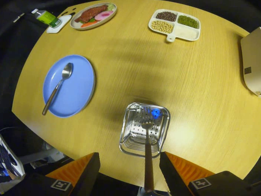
The distance from the camera to the blue plate at (77, 92) is 13.0 inches.
The distance from the camera to the metal spoon at (57, 87) is 13.1 inches.
The camera's distance to pixel (107, 25) comes out to 14.1 inches.
Going straight from the blue plate at (77, 92) to the metal spoon at (57, 87) covers 3.1 inches.
Pixel (218, 149) has a depth from the camera of 9.1 inches.
From the lens, pixel (229, 90) is about 9.8 inches away.
A straight line from pixel (213, 86) to pixel (107, 25) would be 15.9 inches long.
